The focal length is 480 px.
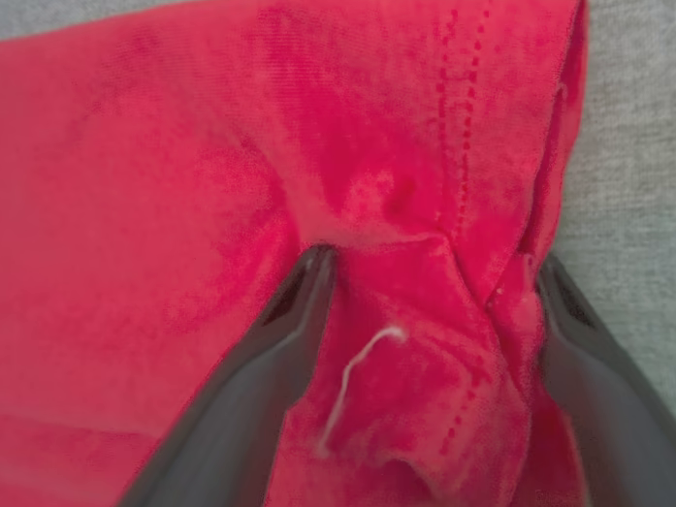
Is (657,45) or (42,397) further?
(42,397)

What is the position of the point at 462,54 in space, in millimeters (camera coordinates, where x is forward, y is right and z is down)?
(76, 21, -33)

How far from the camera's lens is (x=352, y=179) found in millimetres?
97

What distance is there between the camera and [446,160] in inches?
3.35

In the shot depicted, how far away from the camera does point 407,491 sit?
4.10 inches

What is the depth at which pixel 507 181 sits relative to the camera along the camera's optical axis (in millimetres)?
82

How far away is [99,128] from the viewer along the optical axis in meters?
0.127

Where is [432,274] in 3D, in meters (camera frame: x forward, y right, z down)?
(0.093, 0.019, 0.004)

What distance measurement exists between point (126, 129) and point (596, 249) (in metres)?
0.112

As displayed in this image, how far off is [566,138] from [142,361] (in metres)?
0.115

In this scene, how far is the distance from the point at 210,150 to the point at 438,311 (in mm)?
63

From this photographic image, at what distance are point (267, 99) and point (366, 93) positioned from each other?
2.1cm

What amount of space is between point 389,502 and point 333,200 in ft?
0.218

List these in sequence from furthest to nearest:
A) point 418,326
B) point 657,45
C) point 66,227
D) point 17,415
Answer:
1. point 17,415
2. point 66,227
3. point 418,326
4. point 657,45

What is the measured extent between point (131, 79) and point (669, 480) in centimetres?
13.1

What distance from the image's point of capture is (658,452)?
0.193ft

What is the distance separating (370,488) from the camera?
108 mm

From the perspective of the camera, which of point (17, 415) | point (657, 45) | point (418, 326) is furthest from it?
point (17, 415)

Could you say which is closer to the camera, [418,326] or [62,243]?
[418,326]

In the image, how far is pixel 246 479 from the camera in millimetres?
71

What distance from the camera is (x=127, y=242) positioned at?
0.132 meters

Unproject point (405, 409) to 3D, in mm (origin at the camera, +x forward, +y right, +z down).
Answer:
(100, 14, 32)

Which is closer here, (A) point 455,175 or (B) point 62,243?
(A) point 455,175
